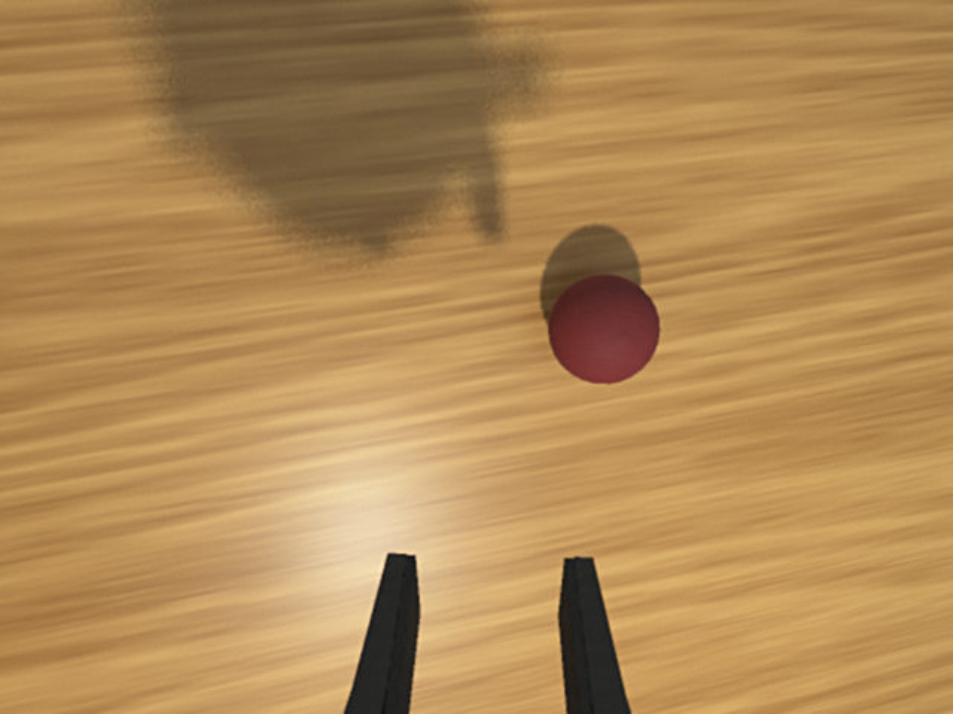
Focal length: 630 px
Prompt: The ball seen at 603,329: still ahead of the fingertips after they advance 20 cm in the direction they face? Answer yes or no.
Response: no

Prompt: Current distance from fingertips to the surface at 940,253? Measure in centimetres. Number only.
Response: 25.8

Prompt: Please find the distance between the surface at 527,241 and the gripper's fingertips. Measure in centimetres. Number only.
Response: 14.0

Prompt: Project the fingertip-to-surface at 932,319 vector onto the approach axis: how long is it? Measure in centimetres. Number only.
Response: 16.2

Prompt: left shift needed to align gripper with the ball seen at 603,329? Answer yes or no.
Response: no

Prompt: Is the surface at 932,319 leftwards compared to the claw? Answer yes or no.
Response: no

